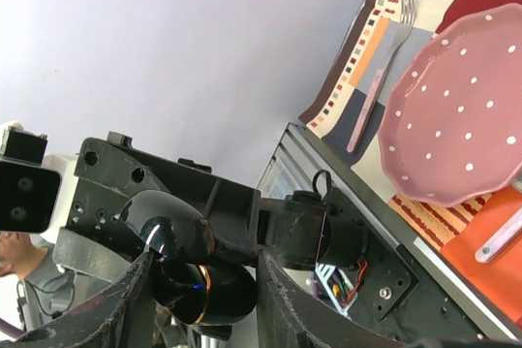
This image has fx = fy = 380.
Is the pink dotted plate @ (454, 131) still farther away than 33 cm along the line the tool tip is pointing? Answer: no
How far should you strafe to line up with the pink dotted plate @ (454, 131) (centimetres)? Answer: 24.6 cm to the right
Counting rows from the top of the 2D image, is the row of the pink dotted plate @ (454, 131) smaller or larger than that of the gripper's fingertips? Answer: smaller
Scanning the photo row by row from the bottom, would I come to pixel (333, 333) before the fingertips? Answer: yes
